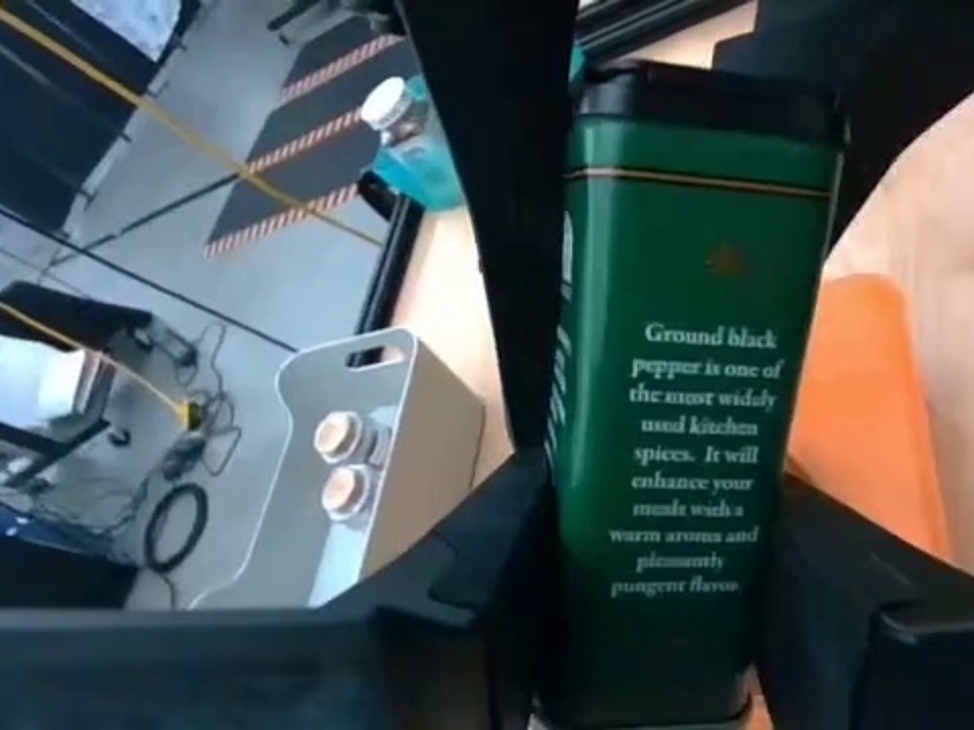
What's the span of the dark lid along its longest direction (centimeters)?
2.7
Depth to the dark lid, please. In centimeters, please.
6.4
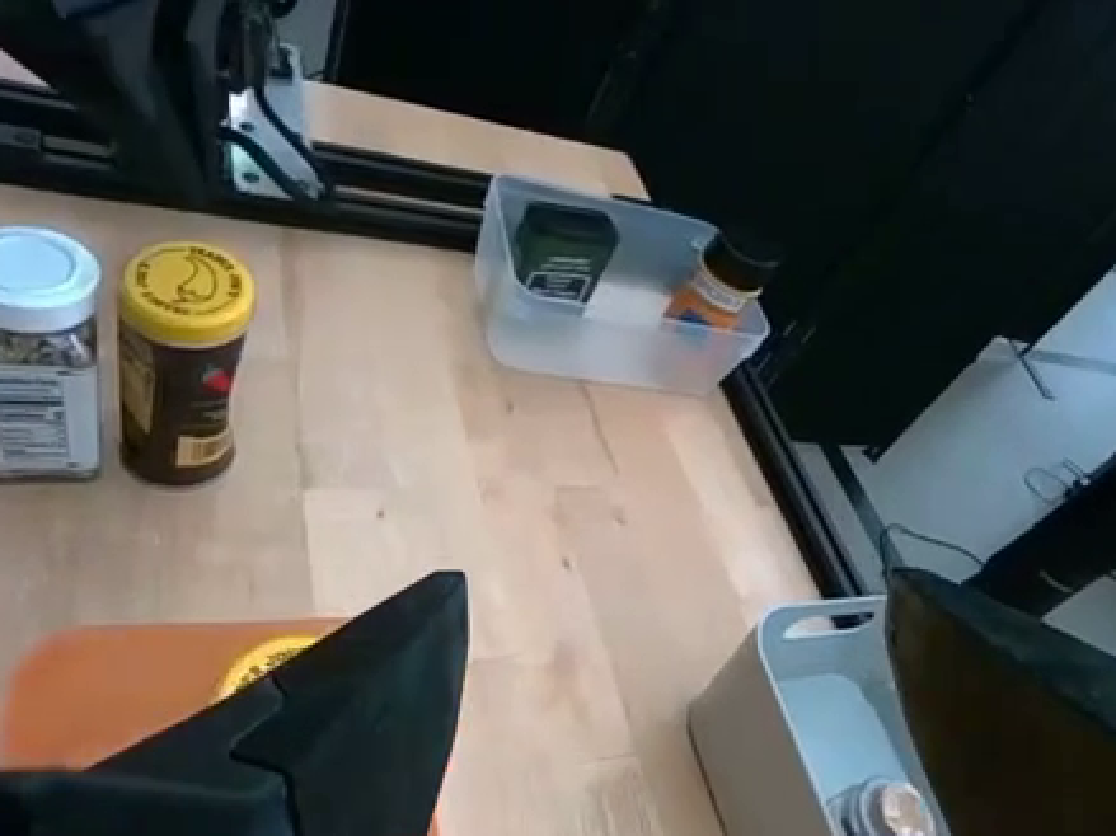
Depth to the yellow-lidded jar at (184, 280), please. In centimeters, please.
32.0
